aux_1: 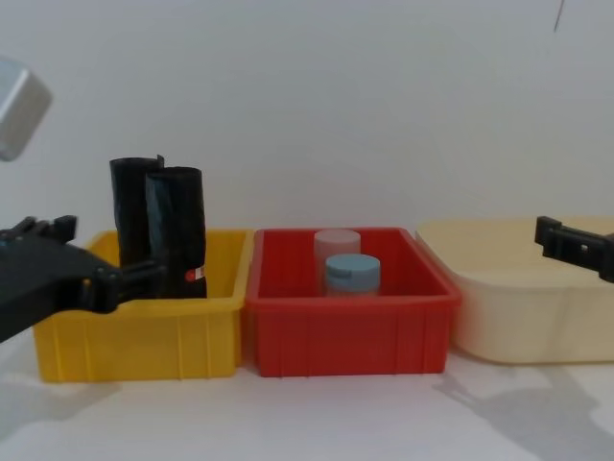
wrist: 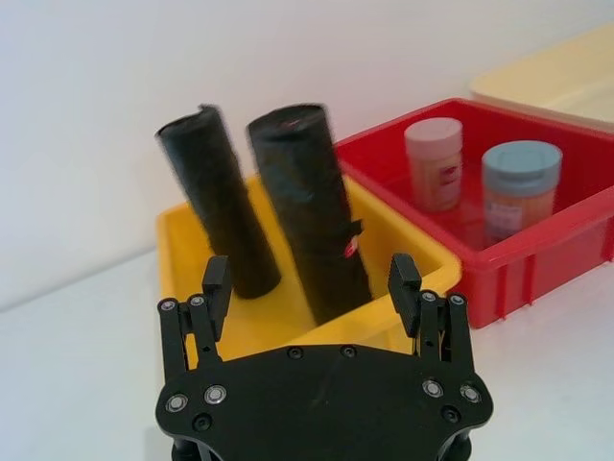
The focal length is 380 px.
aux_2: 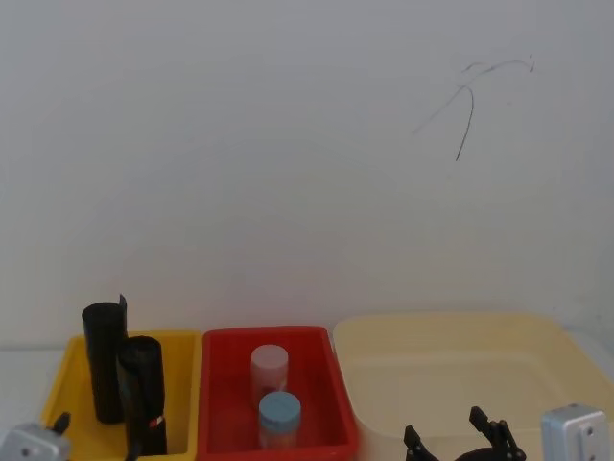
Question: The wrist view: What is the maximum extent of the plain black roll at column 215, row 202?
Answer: around 15.8 cm

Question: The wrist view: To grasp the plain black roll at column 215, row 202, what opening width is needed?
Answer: Maybe 4.2 cm.

